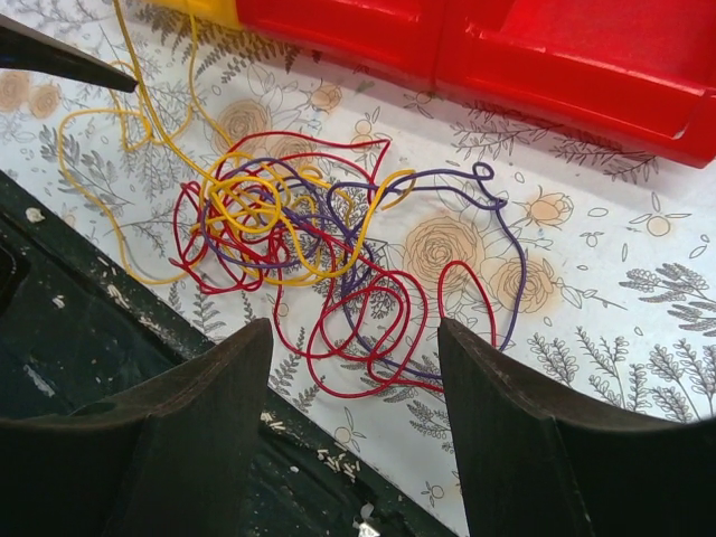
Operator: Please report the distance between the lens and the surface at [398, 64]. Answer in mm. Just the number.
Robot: 212
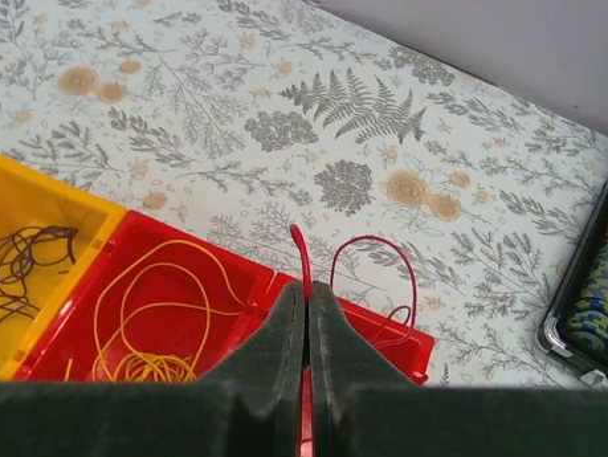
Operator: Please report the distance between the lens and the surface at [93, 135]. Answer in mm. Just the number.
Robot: 514
